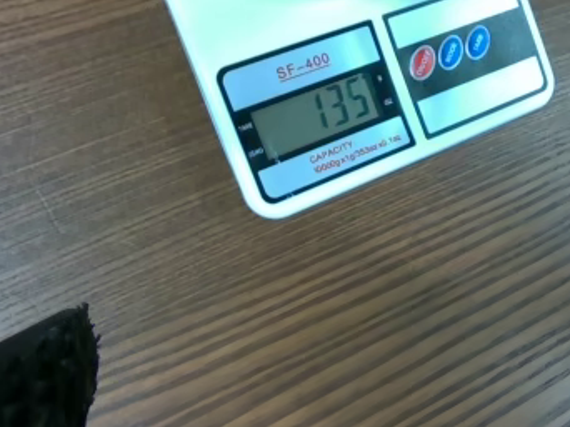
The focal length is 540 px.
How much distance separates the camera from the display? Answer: The range from the camera to the display is 21.8 cm.
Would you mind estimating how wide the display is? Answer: For the display, the width is 1.9 cm.
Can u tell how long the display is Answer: The estimated length of the display is 4.9 cm.
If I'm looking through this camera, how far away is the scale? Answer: From where the picture was taken, the scale is about 22.4 cm away.
